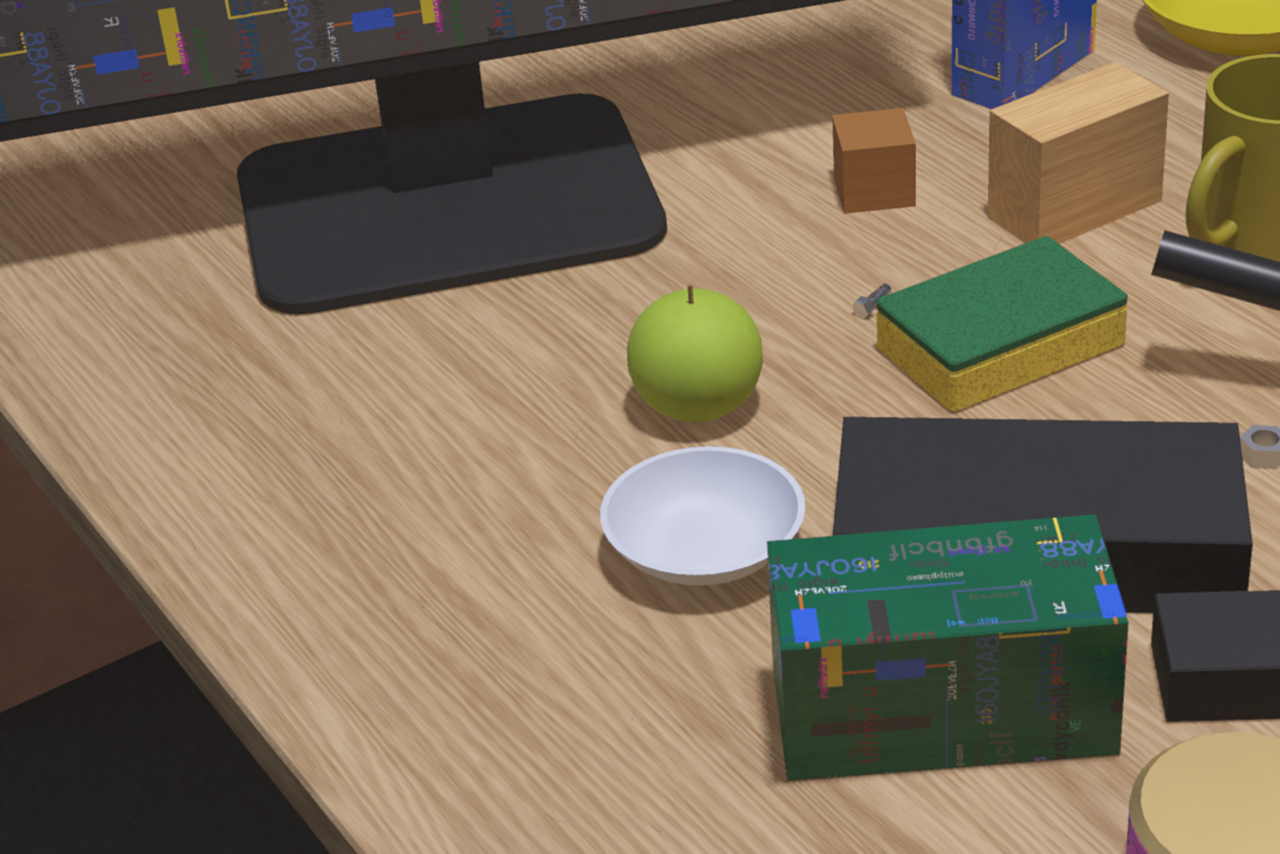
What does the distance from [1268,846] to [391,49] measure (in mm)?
639

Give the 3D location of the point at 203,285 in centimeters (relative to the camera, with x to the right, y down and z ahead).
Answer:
(-23.1, -7.5, 130.9)

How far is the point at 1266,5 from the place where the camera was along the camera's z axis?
4.818 ft

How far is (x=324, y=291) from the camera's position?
1278mm

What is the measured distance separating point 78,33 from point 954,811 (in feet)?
1.989

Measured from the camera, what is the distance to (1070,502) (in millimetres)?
1048

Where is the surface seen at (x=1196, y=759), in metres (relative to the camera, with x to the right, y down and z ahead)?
(0.209, 0.125, 0.928)

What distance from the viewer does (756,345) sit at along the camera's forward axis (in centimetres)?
115.9

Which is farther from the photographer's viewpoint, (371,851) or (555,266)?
(555,266)

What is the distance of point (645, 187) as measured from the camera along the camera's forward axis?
4.392ft

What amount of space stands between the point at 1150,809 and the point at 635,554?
27.4cm

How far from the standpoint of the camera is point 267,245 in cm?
131.8

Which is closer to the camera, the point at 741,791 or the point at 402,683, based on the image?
the point at 741,791

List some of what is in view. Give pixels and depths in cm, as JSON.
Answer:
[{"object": "bolt", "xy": [869, 302], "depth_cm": 123.7}, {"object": "sponge", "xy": [1001, 322], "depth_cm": 117.7}]

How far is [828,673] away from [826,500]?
187 mm

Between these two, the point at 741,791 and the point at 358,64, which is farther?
the point at 358,64

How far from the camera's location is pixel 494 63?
1486mm

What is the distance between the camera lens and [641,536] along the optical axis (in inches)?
43.47
